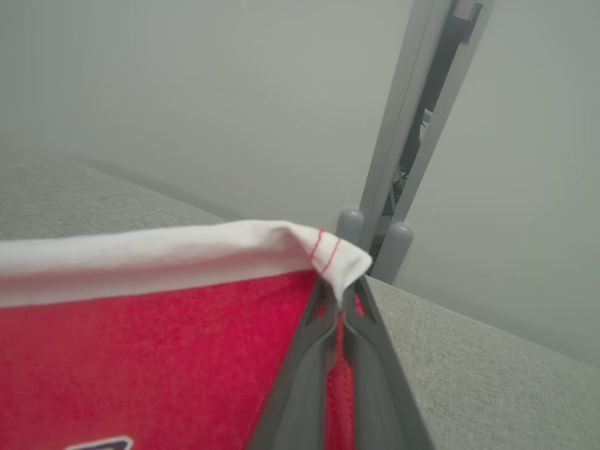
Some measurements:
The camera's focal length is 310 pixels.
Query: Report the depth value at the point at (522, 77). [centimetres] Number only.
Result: 28.4
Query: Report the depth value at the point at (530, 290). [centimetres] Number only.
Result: 36.9
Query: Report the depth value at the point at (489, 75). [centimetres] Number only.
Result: 28.5
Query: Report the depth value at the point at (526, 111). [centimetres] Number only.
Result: 29.1
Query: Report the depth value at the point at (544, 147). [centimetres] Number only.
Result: 29.8
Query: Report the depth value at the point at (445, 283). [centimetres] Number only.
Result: 39.1
